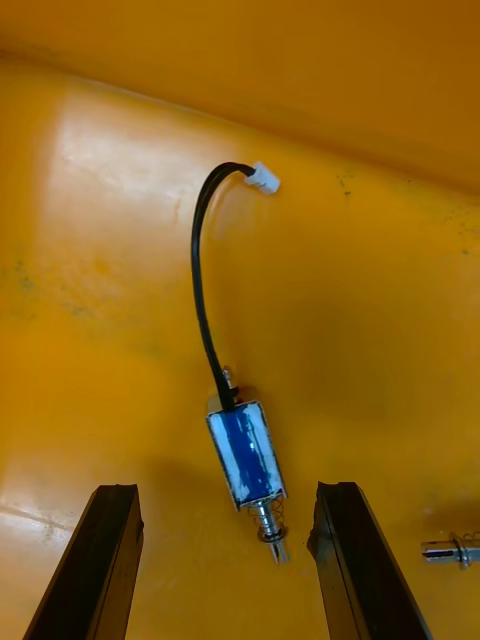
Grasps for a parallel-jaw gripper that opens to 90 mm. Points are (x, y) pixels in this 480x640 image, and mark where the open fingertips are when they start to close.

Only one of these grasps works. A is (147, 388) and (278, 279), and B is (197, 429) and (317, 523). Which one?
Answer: A

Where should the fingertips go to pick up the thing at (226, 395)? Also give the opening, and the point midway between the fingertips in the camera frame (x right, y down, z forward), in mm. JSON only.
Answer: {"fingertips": [[171, 415], [297, 381]], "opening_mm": 39, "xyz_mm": [1, 26, 116]}

